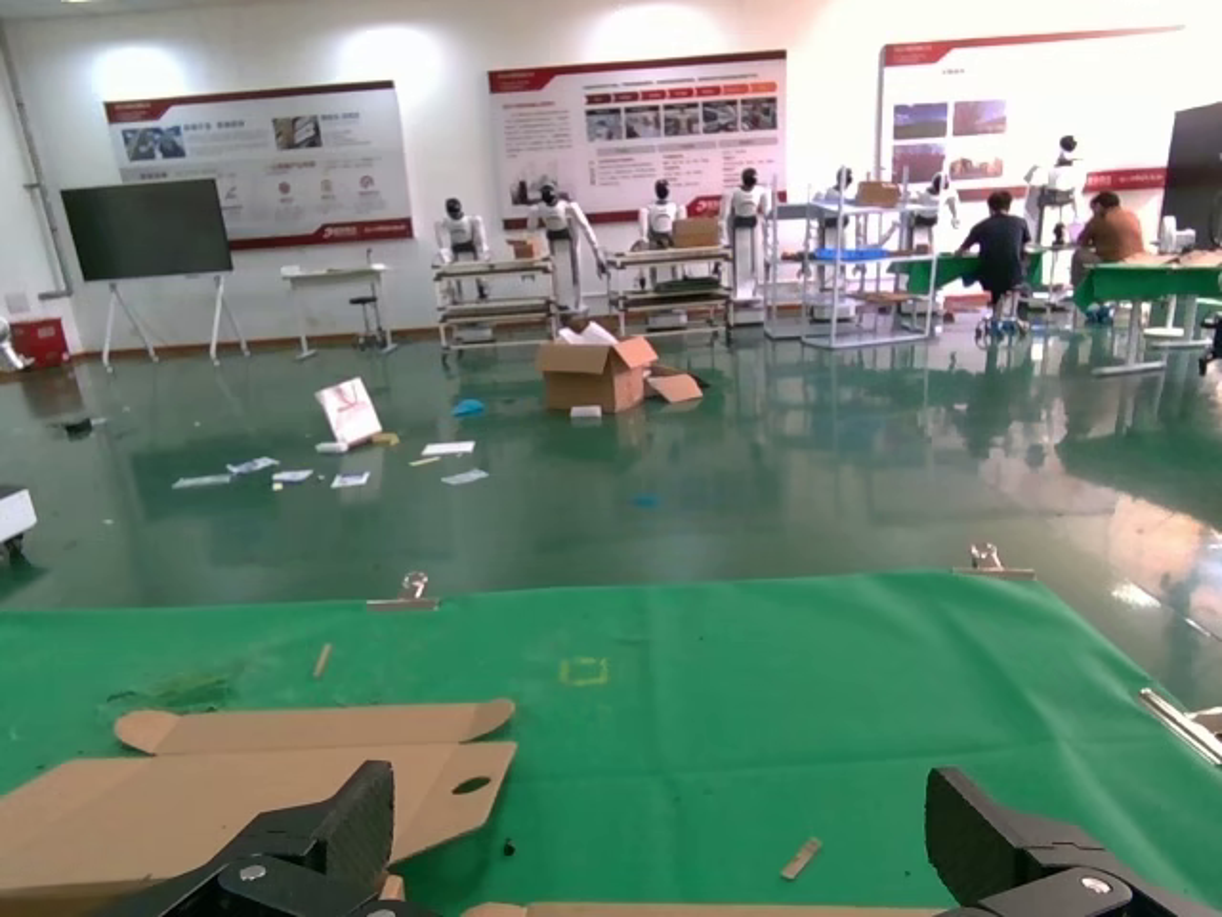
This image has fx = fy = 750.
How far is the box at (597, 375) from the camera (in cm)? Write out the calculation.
Physical span ~ 55.9 cm
Edge pixels: (545, 377), (642, 374)
Span in pixels = sqrt((642 - 545)**2 + (377 - 374)**2) = 97 px
Depth = focal length * physical span / span in pixels = 750 * 55.9 / 97 = 432.2 cm
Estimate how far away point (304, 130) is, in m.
6.337
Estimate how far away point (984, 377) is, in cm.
529.8
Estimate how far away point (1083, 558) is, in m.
2.669
